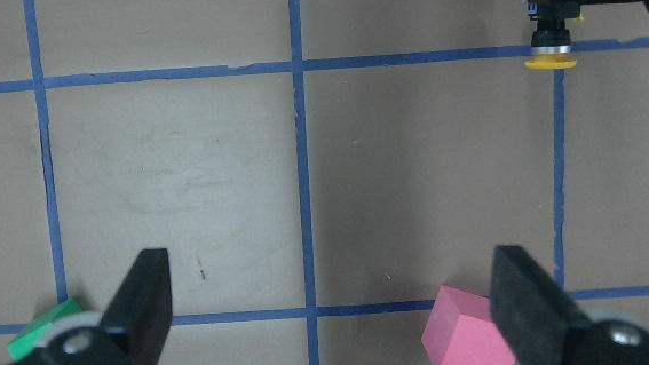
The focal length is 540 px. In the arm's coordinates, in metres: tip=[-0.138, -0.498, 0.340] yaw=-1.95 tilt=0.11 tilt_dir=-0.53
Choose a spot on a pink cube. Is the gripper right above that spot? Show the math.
Pink cube: at (469, 352)
Where the gripper would land: (307, 135)
Offset right in the image ≈ 0.135 m
Offset up in the image ≈ -0.182 m
Image right, in the arm's axes = (cos(yaw), sin(yaw)) = (cos(-1.95), sin(-1.95)) = (-0.370, -0.929)
Image up, in the arm's axes = (-sin(yaw), cos(yaw)) = (0.929, -0.370)
Move = offset right × image right + offset up × image up = 0.135 × (-0.370, -0.929) + (-0.182) × (0.929, -0.370) = (-0.219, -0.058) m
Target = tip + move = (-0.138, -0.498) + (-0.219, -0.058) = (-0.357, -0.556) m
Length of the move = √((-0.219)² + (-0.058)²) = 0.227 m
Lined up (within 0.02 m)? 0.227 ≥ 0.02, so no
